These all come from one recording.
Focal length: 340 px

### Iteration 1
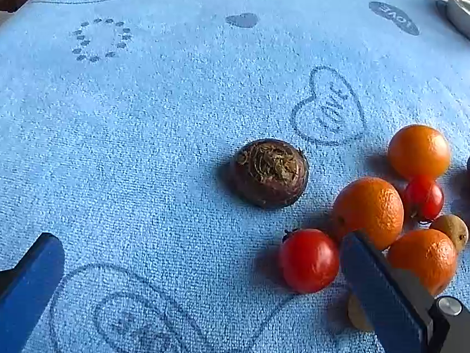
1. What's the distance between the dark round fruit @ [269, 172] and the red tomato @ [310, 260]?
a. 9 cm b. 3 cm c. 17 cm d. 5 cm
d. 5 cm

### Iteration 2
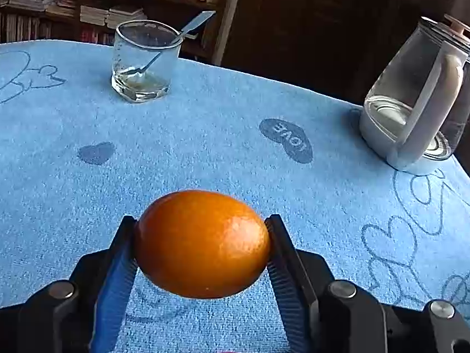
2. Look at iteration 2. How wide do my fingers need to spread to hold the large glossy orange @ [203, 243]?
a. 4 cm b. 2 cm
a. 4 cm
